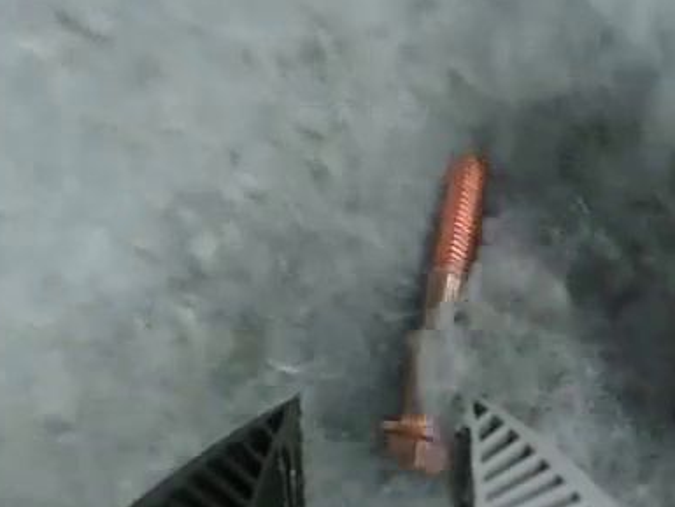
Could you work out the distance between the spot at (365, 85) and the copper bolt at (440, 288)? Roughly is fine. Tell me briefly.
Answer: About 6 centimeters, straight-line.
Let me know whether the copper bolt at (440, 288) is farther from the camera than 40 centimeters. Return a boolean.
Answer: false
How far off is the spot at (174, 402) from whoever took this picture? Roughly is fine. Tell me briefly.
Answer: Maybe 21 centimeters.
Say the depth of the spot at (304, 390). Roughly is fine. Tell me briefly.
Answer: Around 20 centimeters.
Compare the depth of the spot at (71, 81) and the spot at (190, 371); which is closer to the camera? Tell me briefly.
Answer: The spot at (190, 371) sits closer.
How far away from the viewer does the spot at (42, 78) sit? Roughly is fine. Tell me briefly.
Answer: I'd estimate 25 centimeters.
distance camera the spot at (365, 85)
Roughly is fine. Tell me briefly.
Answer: 21 centimeters.
